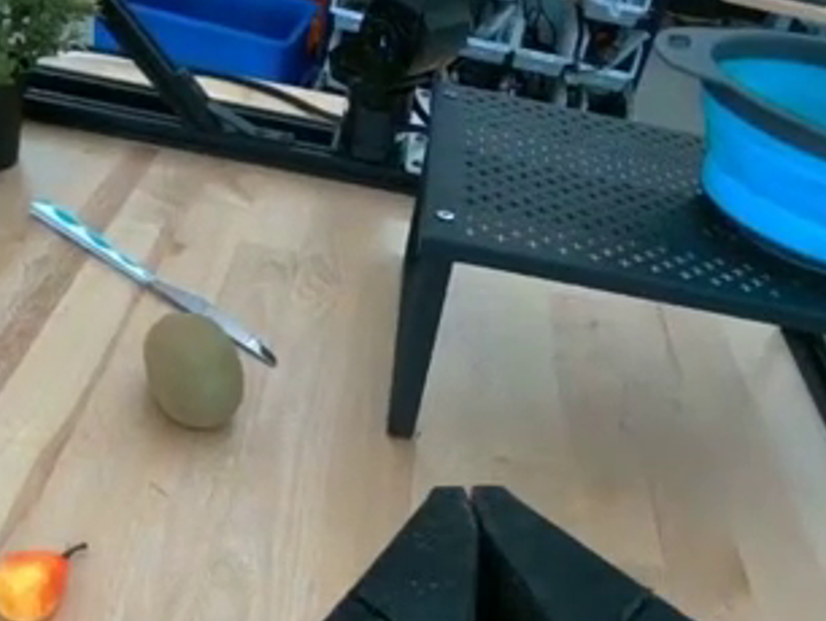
The breadth of the fruit at (x=193, y=357) is about 5.1 centimeters.
The distance separating the slim blue-handled knife at (x=47, y=214) and the fruit at (x=193, y=357) is roughly 22.1 centimeters.
